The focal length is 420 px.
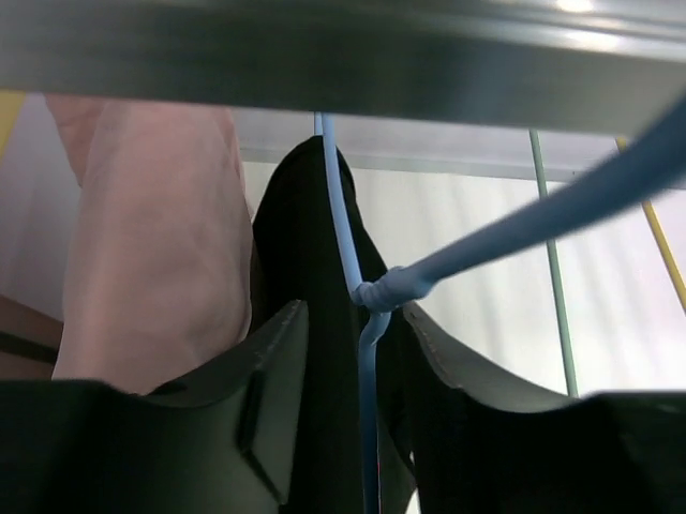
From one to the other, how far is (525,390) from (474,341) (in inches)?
18.64

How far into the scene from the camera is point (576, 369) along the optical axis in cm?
52.6

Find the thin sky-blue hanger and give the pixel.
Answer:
(340, 214)

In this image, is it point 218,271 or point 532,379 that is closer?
point 218,271

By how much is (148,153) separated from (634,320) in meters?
0.63

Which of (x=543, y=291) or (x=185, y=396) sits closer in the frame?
(x=185, y=396)

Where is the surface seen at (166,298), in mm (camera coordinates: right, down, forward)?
(-68, 15, 157)

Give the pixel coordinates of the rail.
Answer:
(343,54)

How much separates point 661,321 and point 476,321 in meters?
0.28

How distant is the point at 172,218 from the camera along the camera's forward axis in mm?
168

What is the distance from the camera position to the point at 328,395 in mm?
196

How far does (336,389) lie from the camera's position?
19.8 centimetres

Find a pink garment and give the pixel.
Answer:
[162, 237]

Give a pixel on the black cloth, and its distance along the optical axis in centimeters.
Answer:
(306,245), 22.5 centimeters

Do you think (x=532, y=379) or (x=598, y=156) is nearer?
(x=532, y=379)

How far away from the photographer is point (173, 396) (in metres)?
0.07

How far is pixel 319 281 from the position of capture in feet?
0.71

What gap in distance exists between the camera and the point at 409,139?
57.6 centimetres

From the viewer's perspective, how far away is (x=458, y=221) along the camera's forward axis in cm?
58.3

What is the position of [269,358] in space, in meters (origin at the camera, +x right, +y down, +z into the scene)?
(-0.017, 0.022, 0.092)

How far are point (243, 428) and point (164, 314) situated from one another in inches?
4.01
